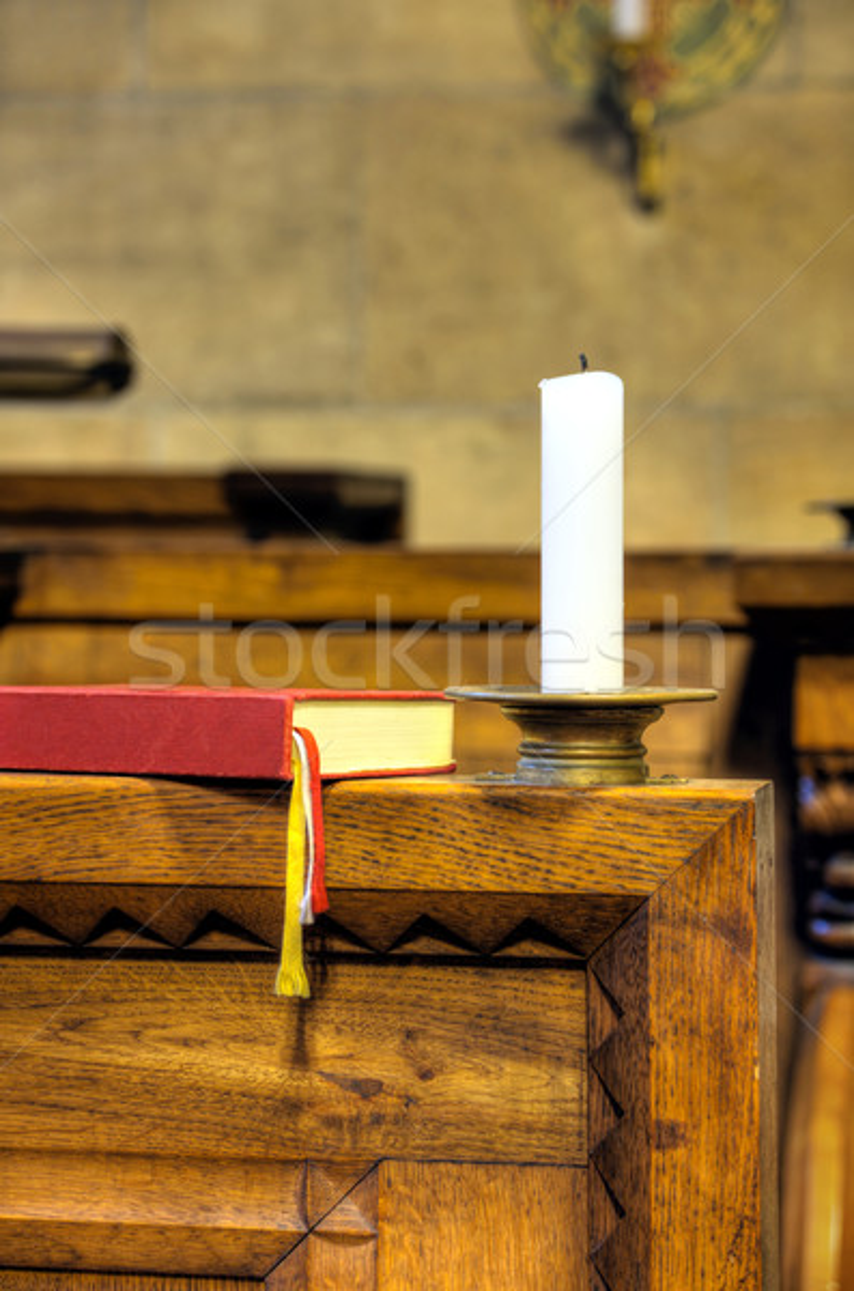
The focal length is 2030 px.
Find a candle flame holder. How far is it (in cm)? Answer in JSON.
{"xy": [581, 730], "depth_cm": 98.0}
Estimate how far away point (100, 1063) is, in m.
0.985
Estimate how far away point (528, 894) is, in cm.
95.6
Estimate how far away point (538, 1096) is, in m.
0.961
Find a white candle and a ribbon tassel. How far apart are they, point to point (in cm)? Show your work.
White candle: at (581, 534), depth ≈ 98.0 cm
Ribbon tassel: at (302, 866), depth ≈ 95.1 cm
Offset in the image plane ≈ 20.6 cm
Depth offset = 98.0 - 95.1 = 2.9 cm
Total distance = sqrt(offset in the image plane^2 + depth offset^2) = sqrt(20.6^2 + 2.9^2) = 20.8 cm
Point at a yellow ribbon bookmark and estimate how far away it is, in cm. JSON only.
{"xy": [295, 889], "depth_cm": 94.7}
